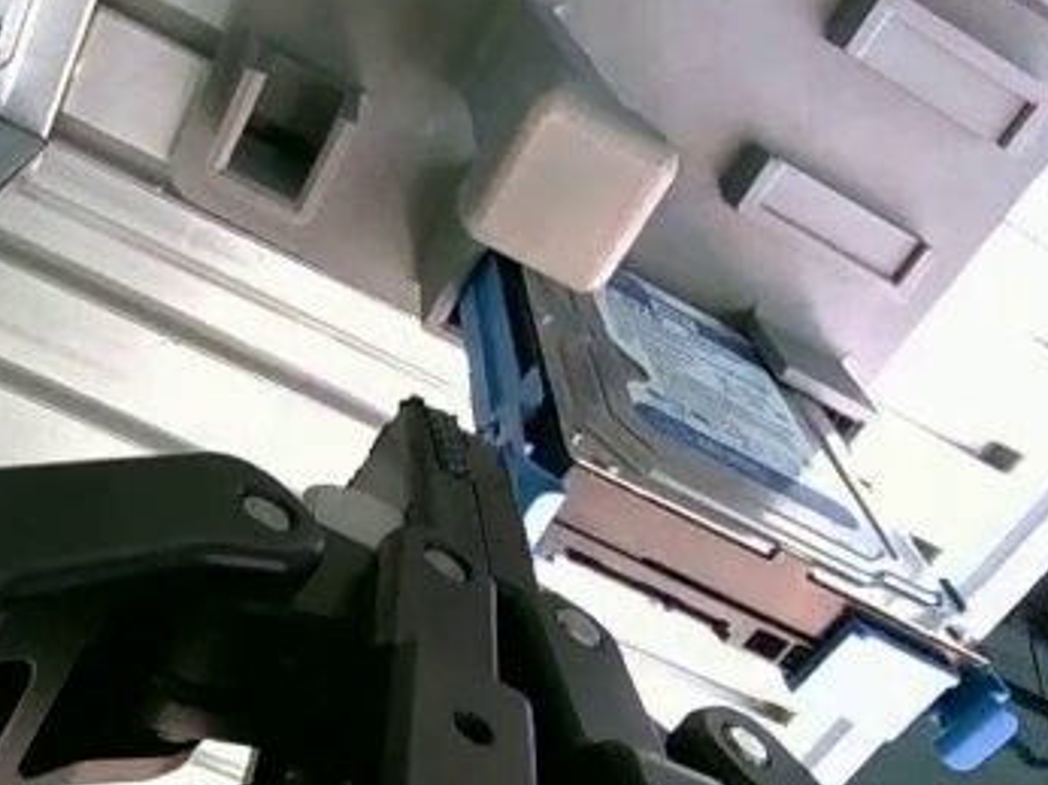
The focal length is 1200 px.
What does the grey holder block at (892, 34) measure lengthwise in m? 0.062 m
